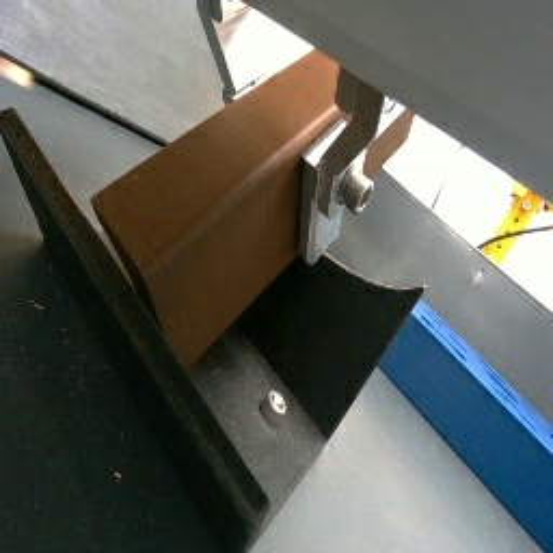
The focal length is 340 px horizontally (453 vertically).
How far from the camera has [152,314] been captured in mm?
95

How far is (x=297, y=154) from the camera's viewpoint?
0.358 feet

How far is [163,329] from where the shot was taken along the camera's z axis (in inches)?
3.81

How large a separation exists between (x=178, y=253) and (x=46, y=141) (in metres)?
0.170

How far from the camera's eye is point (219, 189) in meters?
0.096

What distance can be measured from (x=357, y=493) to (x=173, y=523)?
97 millimetres

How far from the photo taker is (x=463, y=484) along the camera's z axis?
25.2cm

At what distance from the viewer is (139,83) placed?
13.54 inches

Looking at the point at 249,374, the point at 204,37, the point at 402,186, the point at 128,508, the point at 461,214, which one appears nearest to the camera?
the point at 128,508

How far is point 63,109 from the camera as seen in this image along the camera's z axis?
26.0cm

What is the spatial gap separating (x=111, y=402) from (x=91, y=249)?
42mm

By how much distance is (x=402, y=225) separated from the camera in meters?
0.554

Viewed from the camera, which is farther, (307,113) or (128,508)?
(307,113)

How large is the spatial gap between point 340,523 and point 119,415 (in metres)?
0.092

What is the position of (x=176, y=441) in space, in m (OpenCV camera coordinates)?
(-0.022, 0.030, 0.080)

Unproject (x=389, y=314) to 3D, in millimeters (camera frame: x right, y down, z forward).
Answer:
(51, 12, 144)

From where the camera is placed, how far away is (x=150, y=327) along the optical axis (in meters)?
0.076

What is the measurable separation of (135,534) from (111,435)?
2.4cm

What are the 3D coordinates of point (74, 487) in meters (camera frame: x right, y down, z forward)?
(-0.048, 0.039, 0.082)

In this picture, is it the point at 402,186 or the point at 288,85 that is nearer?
the point at 288,85

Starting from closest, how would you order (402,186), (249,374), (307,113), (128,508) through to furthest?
(128,508) < (307,113) < (249,374) < (402,186)

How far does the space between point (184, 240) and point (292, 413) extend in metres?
0.091

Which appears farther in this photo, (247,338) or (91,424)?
(247,338)
